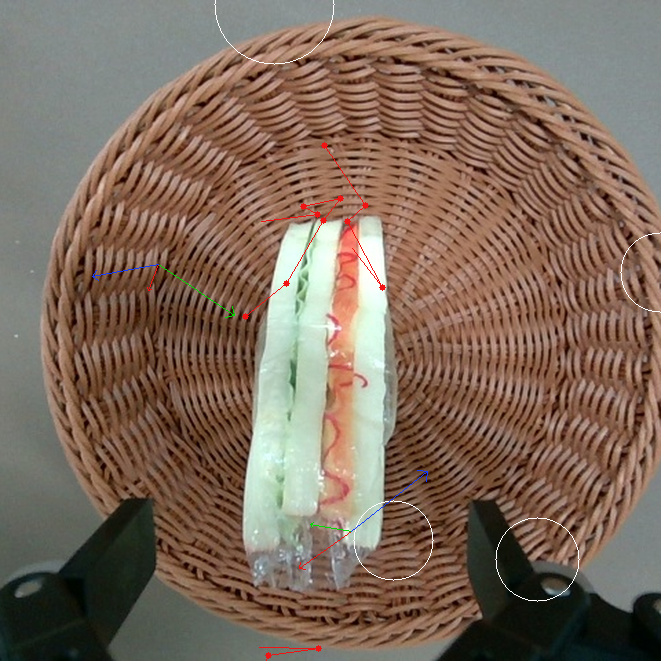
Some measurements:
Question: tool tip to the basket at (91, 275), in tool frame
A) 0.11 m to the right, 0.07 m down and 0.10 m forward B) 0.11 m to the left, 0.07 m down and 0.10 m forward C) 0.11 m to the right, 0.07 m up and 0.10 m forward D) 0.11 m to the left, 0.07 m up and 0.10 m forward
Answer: D)

